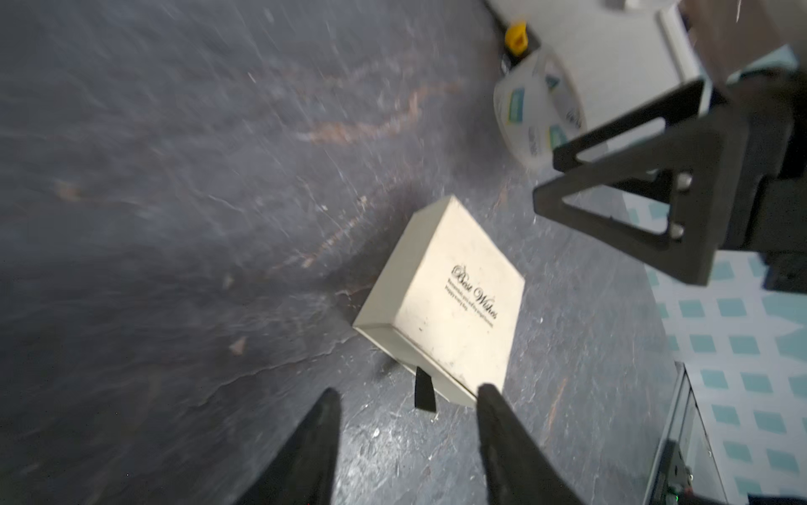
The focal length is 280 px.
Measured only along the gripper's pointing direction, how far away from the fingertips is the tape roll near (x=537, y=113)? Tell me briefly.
Roughly 9.0 inches ahead of the tips.
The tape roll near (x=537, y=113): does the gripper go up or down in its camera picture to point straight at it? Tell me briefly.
In the picture, up.
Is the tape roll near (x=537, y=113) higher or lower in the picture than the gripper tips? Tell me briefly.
In the picture, the tape roll near (x=537, y=113) appears higher than the gripper tips.
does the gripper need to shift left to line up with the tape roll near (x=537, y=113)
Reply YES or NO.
NO
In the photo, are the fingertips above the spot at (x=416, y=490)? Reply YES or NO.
YES.
